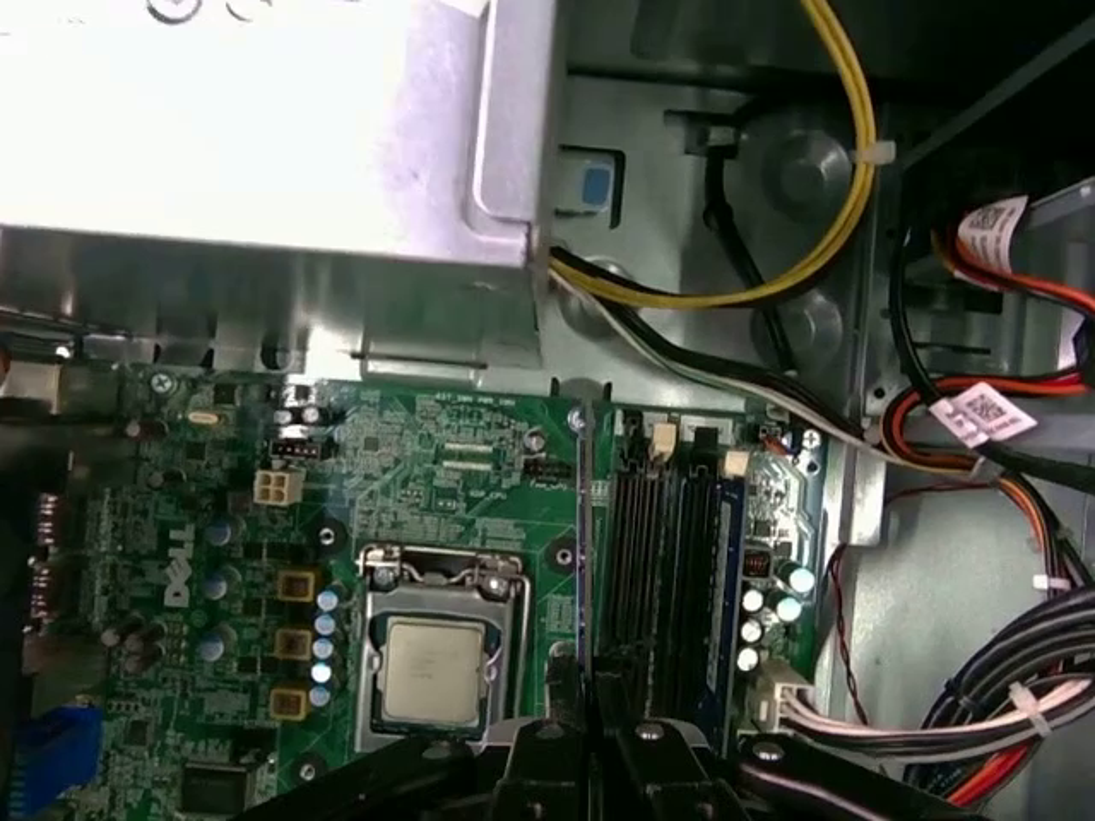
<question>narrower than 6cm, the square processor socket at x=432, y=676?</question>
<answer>yes</answer>
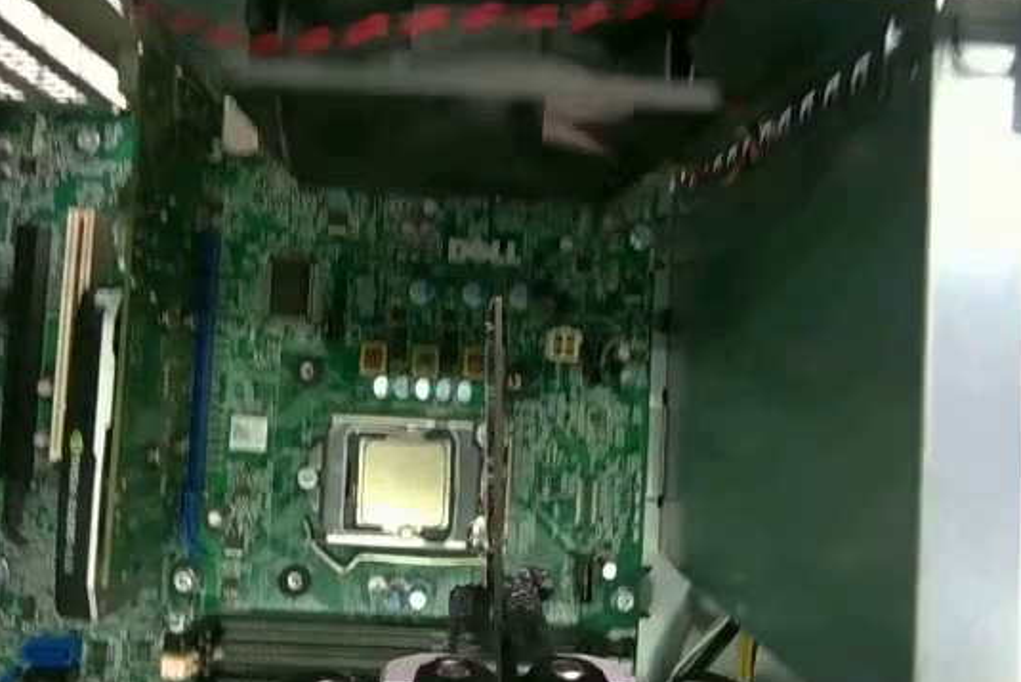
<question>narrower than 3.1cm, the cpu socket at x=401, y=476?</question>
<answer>no</answer>
